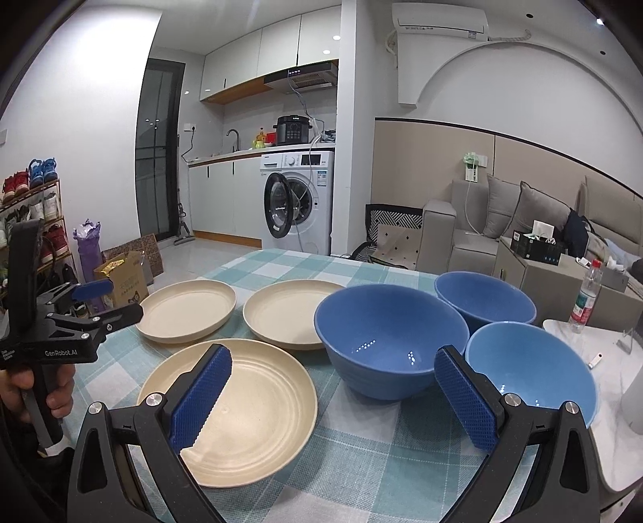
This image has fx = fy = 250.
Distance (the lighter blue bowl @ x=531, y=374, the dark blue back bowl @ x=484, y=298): 179mm
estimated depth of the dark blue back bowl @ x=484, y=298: 365mm
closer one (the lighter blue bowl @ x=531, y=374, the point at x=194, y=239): the lighter blue bowl @ x=531, y=374
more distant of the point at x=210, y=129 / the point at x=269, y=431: the point at x=210, y=129
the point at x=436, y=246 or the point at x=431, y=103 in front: the point at x=436, y=246
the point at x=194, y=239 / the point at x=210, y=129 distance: 1371mm
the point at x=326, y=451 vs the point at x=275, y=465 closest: the point at x=275, y=465
